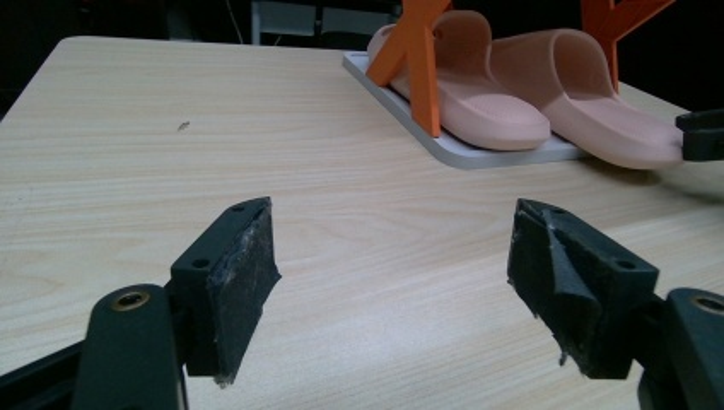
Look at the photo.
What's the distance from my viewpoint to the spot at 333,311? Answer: 17.2 centimetres
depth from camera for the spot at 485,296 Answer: 19.4 centimetres
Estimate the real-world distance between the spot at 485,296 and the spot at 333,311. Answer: 8.1 centimetres
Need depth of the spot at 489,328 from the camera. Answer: 17.8 centimetres
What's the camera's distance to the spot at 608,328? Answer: 7.0 centimetres
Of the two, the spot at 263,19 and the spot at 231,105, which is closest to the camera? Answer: The spot at 231,105
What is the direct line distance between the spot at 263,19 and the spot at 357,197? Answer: 189.3 centimetres
